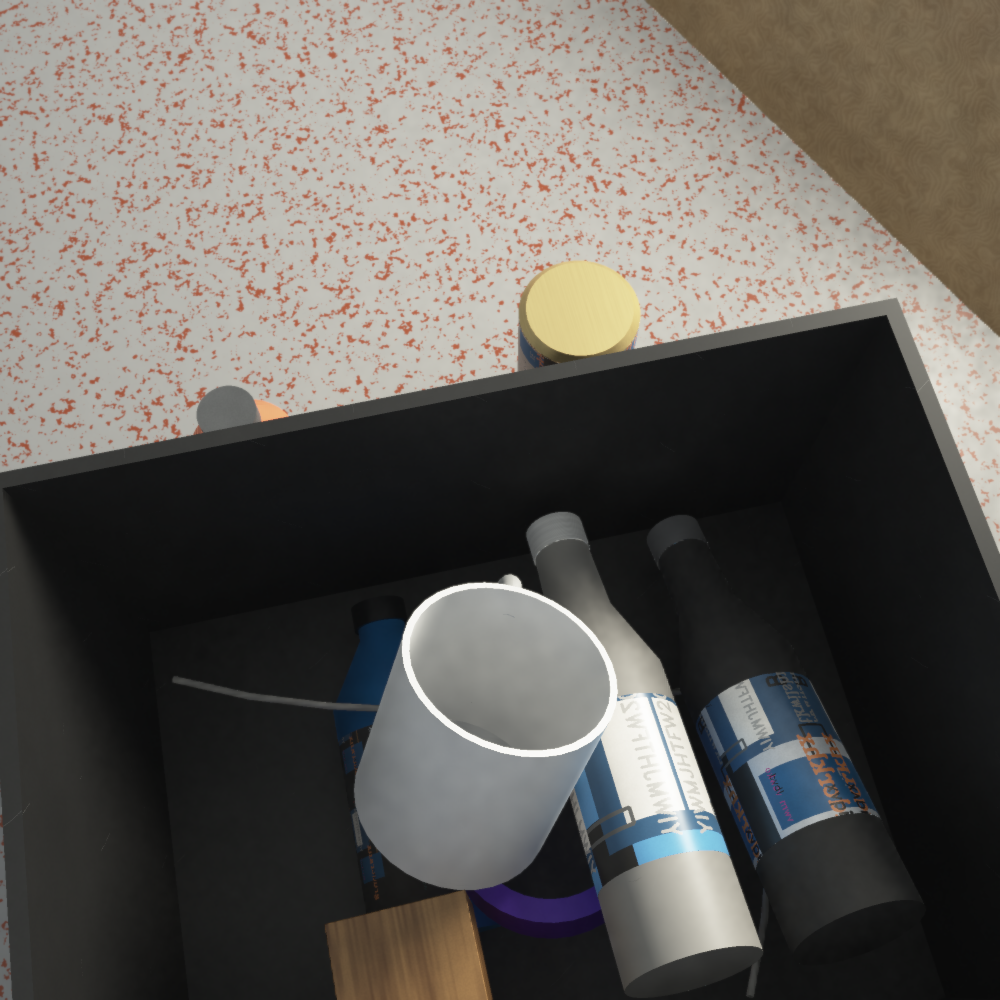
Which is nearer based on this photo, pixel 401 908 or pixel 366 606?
pixel 401 908

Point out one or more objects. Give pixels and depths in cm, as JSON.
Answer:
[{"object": "mug", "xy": [497, 695], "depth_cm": 55.8}]

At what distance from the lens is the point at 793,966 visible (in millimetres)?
619

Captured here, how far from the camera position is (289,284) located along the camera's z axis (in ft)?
2.570

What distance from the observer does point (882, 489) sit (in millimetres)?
561

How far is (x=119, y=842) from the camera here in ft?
1.806

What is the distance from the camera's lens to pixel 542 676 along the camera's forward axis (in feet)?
1.767

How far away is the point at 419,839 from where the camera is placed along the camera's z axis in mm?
492

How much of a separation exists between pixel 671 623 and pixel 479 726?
164 mm

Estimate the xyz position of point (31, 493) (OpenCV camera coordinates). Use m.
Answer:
(-0.198, -0.003, 0.499)

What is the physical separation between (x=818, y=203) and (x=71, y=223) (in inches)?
20.07

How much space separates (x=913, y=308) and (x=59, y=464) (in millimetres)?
546

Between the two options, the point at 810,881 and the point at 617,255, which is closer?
the point at 810,881

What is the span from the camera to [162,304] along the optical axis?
30.64 inches

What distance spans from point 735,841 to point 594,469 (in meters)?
0.220

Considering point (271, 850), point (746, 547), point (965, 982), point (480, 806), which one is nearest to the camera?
point (480, 806)

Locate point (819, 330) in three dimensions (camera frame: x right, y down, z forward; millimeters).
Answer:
(140, -74, 518)

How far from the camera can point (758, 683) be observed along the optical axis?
0.552 m
